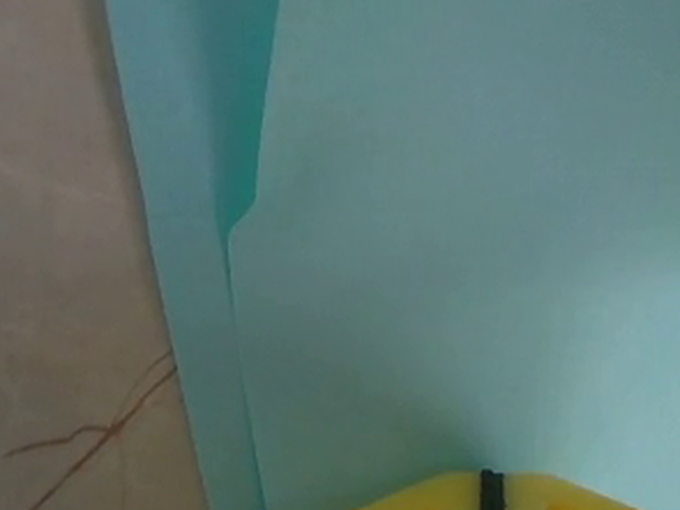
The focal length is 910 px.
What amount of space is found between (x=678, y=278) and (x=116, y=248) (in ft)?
0.201

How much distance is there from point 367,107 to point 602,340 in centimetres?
3.8

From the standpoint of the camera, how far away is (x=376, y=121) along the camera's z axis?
8.3 centimetres

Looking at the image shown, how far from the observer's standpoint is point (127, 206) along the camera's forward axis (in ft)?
0.253

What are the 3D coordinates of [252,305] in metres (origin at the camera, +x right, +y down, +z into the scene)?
(-0.007, 0.004, 0.082)

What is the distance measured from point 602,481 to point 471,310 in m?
0.029

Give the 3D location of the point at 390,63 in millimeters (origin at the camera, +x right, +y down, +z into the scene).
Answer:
(5, -18, 82)

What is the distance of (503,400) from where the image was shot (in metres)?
0.094

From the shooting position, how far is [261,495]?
8.7 cm

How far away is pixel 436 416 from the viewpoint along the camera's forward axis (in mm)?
92

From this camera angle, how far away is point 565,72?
89 millimetres

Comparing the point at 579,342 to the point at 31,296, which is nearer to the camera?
the point at 31,296

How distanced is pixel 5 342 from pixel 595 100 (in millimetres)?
59

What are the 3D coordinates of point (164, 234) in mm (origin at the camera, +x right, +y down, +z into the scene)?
(-14, -2, 79)

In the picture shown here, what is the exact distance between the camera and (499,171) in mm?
89

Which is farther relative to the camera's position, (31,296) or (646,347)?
(646,347)

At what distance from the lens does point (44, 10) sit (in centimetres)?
7.2

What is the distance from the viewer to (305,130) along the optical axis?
0.081m
